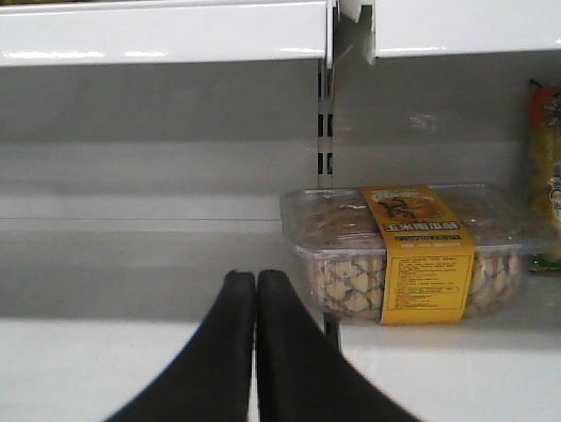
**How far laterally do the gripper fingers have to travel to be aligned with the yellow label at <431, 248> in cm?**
Right: 15.2 centimeters.

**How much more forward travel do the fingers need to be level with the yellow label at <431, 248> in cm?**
~29.2 centimeters.

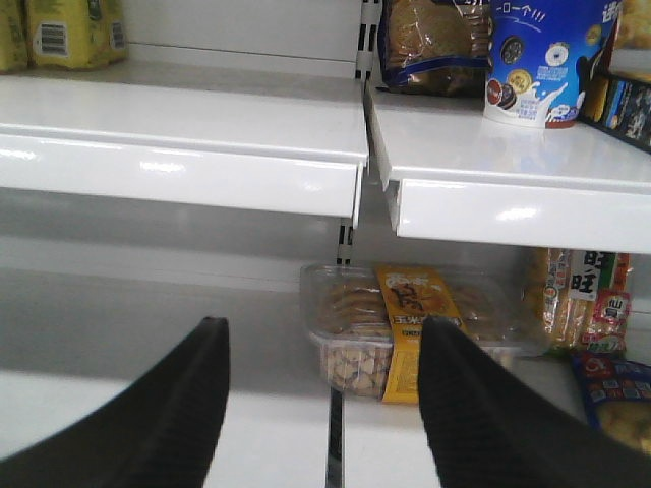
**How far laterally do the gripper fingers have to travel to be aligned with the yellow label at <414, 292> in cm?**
Right: 10.0 centimeters.

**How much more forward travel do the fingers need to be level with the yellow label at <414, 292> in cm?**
~37.8 centimeters.

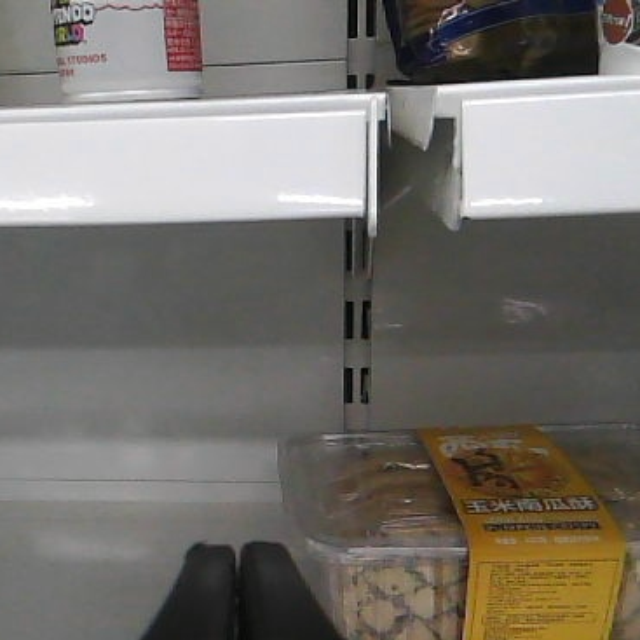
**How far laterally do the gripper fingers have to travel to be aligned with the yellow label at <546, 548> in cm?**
Right: 15.1 centimeters.

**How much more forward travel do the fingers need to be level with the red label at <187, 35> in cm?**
~22.8 centimeters.

